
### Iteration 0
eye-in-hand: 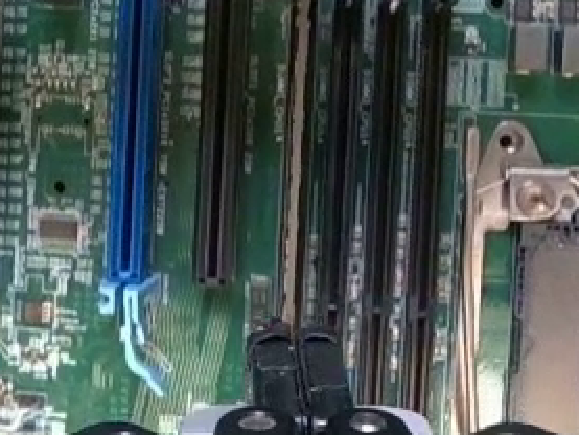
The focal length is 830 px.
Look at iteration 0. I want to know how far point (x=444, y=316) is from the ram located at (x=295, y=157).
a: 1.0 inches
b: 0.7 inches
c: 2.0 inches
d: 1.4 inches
c

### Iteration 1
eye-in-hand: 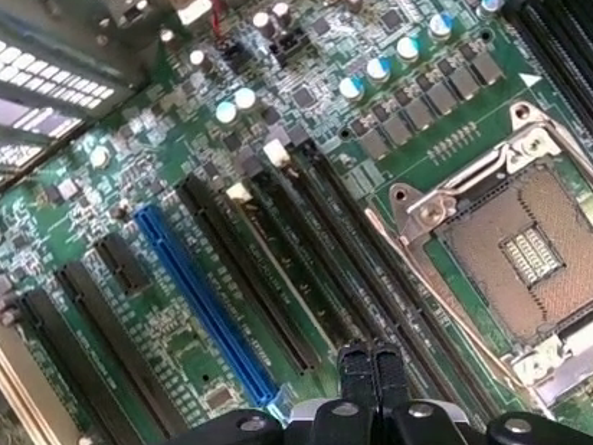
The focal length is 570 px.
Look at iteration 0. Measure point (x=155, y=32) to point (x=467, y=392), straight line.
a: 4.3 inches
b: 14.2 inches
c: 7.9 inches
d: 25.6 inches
a
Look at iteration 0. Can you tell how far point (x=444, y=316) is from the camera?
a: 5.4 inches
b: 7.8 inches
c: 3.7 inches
b

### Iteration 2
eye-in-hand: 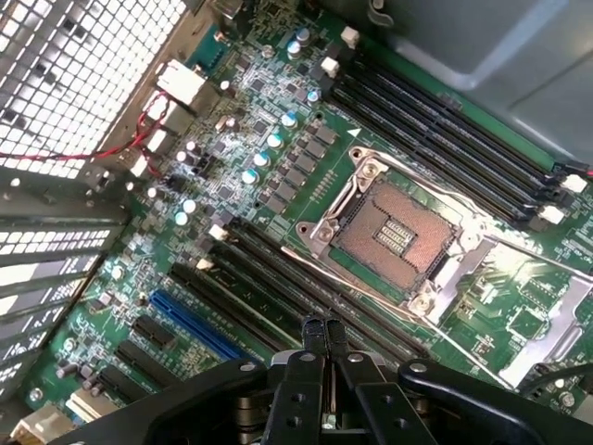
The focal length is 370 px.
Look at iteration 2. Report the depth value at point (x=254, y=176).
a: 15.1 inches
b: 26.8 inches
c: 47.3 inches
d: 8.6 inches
d
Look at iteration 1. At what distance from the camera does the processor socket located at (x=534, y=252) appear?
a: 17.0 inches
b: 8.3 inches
b
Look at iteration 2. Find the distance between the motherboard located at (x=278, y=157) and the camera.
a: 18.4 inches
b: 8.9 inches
b
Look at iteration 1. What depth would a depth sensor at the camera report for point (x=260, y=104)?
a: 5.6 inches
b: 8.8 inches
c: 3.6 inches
b
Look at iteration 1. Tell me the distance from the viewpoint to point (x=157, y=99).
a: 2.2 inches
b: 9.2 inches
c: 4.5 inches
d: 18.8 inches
b
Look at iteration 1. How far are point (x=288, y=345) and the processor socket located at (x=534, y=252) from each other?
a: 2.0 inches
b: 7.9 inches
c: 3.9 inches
c
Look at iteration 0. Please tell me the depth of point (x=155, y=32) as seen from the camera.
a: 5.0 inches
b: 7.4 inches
b
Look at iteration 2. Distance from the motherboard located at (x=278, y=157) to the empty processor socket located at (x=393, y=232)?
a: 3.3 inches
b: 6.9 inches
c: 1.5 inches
a
